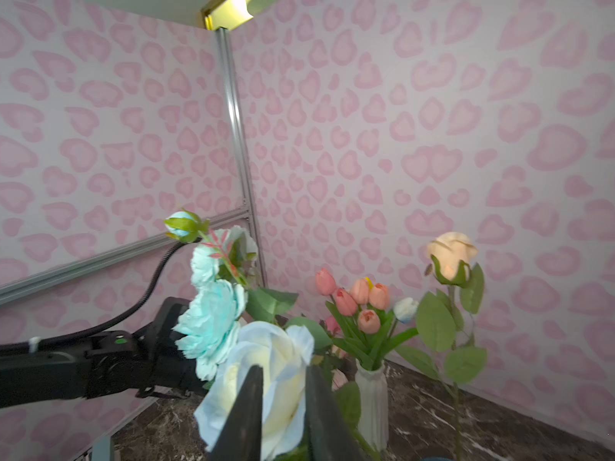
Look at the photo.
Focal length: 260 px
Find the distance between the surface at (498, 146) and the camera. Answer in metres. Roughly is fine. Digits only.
0.54
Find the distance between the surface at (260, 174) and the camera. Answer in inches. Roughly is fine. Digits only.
36
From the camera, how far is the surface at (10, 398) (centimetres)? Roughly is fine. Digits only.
25
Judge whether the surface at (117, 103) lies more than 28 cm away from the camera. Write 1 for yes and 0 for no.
1
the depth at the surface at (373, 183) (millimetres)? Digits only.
695
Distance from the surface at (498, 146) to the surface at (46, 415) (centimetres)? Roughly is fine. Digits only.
112
